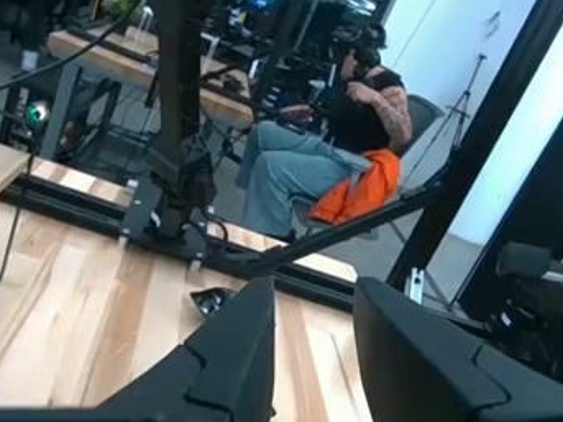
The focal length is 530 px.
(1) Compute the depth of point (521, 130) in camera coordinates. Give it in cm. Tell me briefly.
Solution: Relative to the camera, point (521, 130) sits at a depth of 355.0 centimeters.
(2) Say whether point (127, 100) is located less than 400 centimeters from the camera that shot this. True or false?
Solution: true
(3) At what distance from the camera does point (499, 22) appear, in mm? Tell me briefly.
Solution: Point (499, 22) sits 3636 millimeters from the camera.
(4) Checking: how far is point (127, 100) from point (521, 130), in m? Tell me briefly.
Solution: distance from point (127, 100) to point (521, 130) is roughly 2.526 meters
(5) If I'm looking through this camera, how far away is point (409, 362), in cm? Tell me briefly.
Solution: Point (409, 362) appears at a camera distance of 7.6 centimeters.
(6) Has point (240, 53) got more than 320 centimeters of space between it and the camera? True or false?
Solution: false
